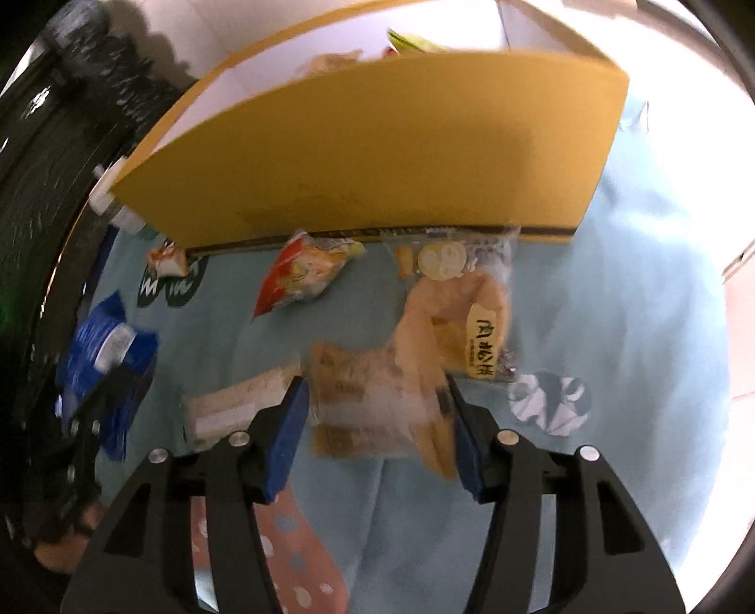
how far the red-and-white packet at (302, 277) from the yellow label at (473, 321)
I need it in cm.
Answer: 9.2 cm.
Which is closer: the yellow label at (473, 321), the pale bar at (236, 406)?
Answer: The yellow label.
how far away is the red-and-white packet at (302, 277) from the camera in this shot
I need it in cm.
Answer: 15.5 cm.
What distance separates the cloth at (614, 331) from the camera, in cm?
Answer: 12.0 cm.
